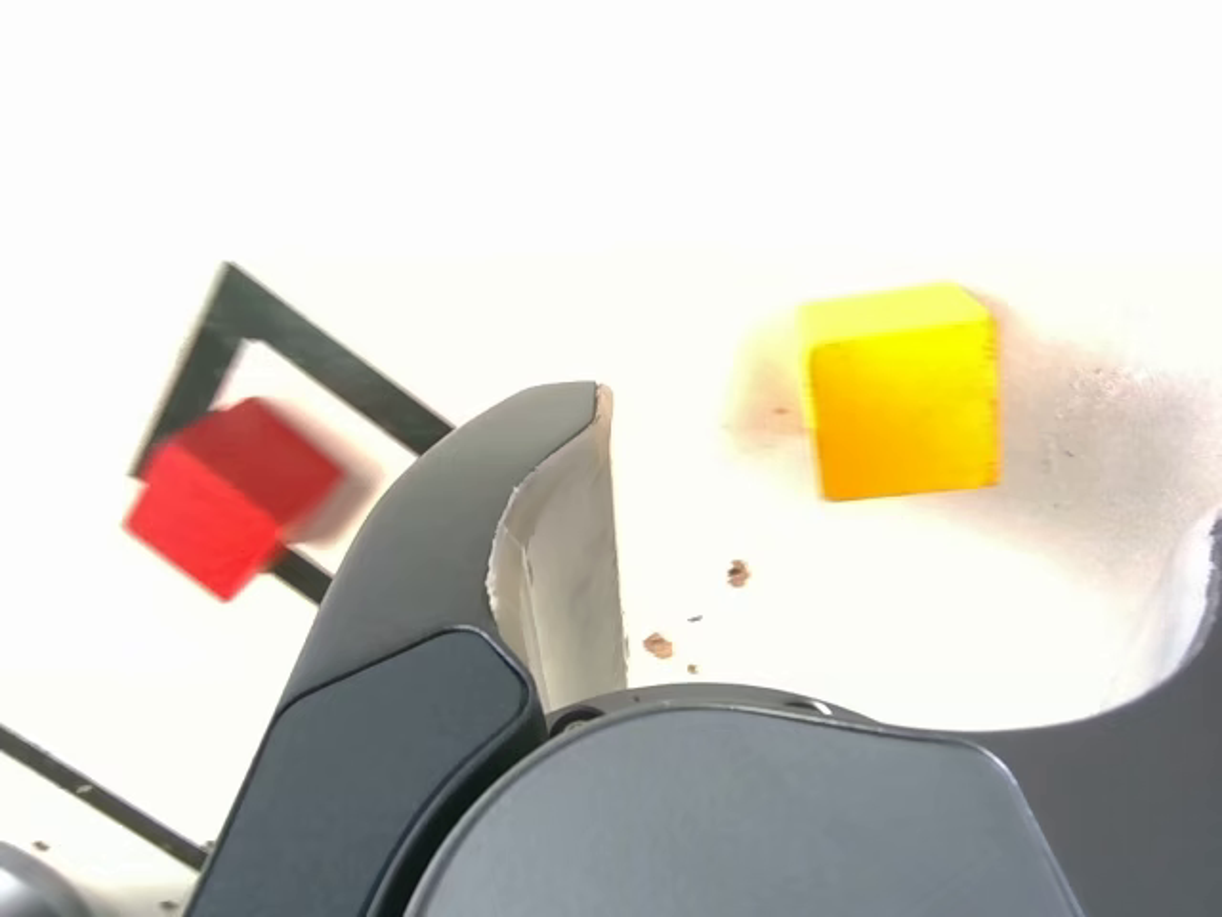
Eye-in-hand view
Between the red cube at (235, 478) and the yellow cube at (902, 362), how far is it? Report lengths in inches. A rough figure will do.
roughly 7 inches
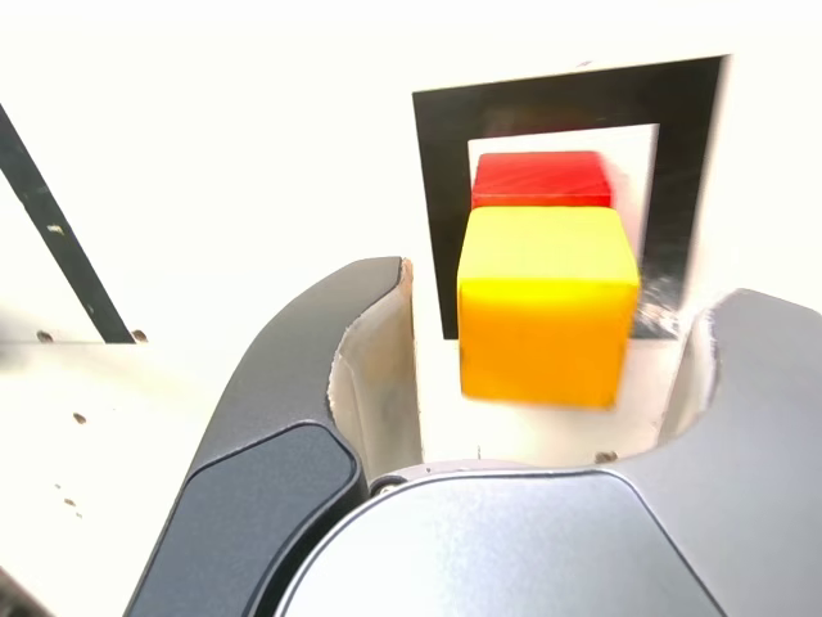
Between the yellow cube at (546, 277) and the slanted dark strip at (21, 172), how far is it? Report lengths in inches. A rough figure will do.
roughly 9 inches
